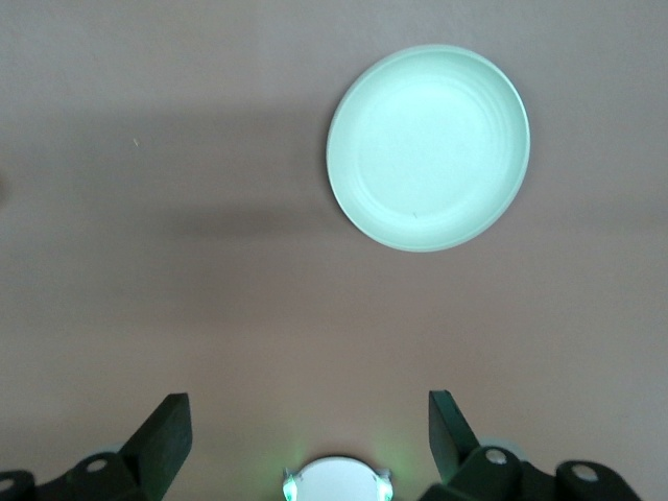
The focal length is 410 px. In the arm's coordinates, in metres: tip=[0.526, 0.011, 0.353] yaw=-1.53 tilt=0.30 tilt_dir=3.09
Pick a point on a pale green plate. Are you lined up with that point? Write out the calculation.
Pale green plate: pixel (428, 143)
Spot straight below the gripper: (332, 187)
Offset right in the picture: about 0.110 m
Offset up in the picture: about 0.048 m
Picture right, in the arm's axes = (cos(yaw), sin(yaw)) = (cos(-1.53), sin(-1.53)) = (0.041, -0.999)
Picture up, in the arm's axes = (-sin(yaw), cos(yaw)) = (0.999, 0.041)
Move = offset right * picture right + offset up * picture up = 0.110 * (0.041, -0.999) + 0.048 * (0.999, 0.041) = (0.052, -0.108) m
Target = tip + move = (0.526, 0.011) + (0.052, -0.108) = (0.578, -0.097) m
Distance to move = sqrt(0.052^2 + (-0.108)^2) = 0.120 m
Lined up (within 0.02 m)? 0.120 >= 0.02, so no
